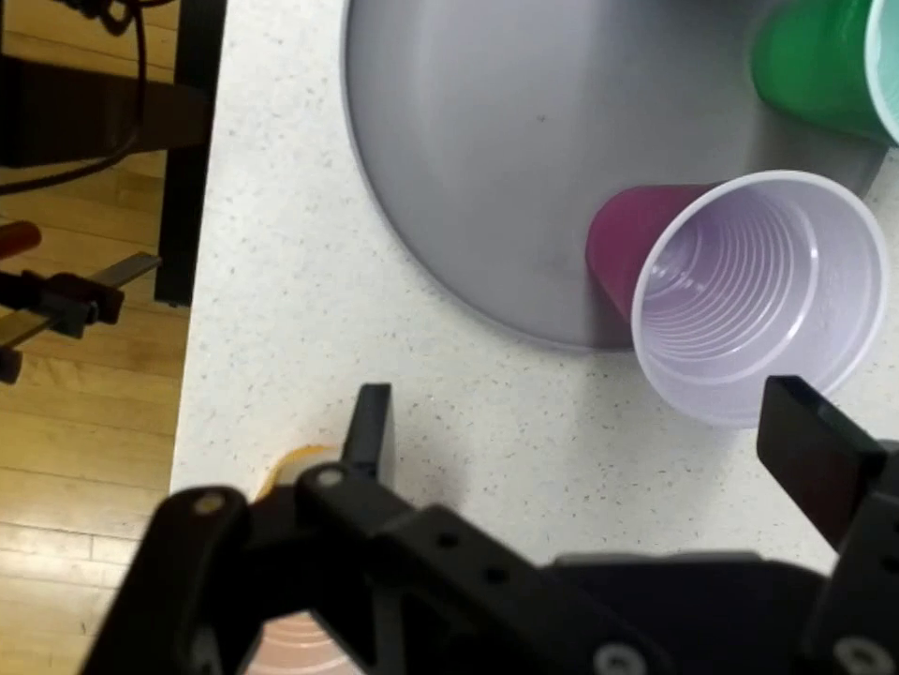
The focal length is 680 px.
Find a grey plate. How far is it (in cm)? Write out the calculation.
Location: (532, 104)
Opposite edges: (366, 174), (875, 174)
Span in pixels = 875 - 366 = 509 px
Physical span ≈ 25.9 cm
Distance = focal length * physical span / span in pixels = 680 * 25.9 / 509 = 34.6 cm
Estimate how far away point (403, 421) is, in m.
0.37
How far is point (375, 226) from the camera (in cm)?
33.7
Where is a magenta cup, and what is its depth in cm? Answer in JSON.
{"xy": [740, 263], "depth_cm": 31.3}
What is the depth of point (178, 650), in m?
0.08
